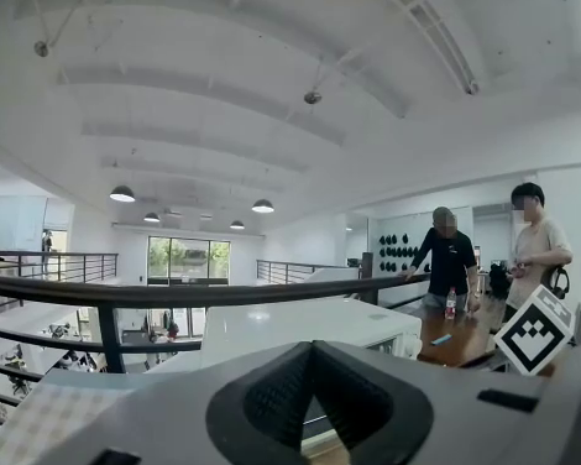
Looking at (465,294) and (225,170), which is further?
(225,170)

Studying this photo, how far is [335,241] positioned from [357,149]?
79.06 inches

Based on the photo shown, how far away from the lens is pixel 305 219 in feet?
16.265

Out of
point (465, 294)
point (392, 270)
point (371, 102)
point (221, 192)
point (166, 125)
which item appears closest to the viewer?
point (465, 294)

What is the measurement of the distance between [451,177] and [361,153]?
1.816 m

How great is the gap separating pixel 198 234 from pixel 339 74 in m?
5.842

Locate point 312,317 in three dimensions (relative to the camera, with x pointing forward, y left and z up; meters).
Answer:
(0.390, -0.047, -0.190)

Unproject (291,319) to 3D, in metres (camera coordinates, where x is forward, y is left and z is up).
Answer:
(0.373, 0.001, -0.186)

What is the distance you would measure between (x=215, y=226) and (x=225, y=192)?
1263 millimetres

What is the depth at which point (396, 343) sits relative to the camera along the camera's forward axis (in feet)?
0.962

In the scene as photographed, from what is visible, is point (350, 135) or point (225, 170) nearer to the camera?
point (350, 135)

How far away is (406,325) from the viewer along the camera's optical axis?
300 mm

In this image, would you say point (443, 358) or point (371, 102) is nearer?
point (443, 358)

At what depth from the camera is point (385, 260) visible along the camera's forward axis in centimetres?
462.1

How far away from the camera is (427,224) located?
3.591m

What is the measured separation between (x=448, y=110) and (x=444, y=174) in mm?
1008

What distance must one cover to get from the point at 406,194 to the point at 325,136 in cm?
193.1

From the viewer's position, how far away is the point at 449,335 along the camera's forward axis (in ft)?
2.328

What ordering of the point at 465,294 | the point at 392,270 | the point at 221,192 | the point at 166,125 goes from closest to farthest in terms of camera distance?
the point at 465,294 < the point at 166,125 < the point at 392,270 < the point at 221,192

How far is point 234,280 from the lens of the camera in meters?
6.315

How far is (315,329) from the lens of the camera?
31.1 cm

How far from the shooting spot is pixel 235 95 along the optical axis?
2635mm

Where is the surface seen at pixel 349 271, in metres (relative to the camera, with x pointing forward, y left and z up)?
(3.048, -1.005, -0.667)
